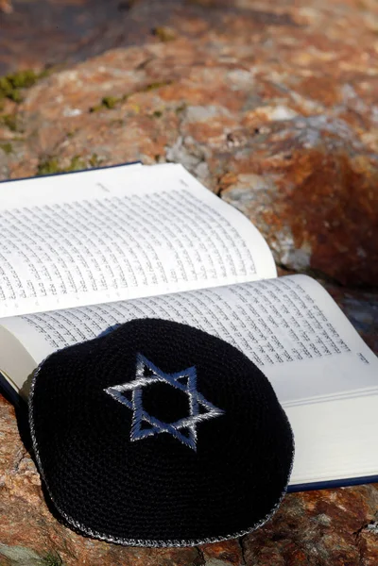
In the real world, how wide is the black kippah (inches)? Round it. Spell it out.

six inches

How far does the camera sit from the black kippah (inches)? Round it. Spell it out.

thirty-two inches

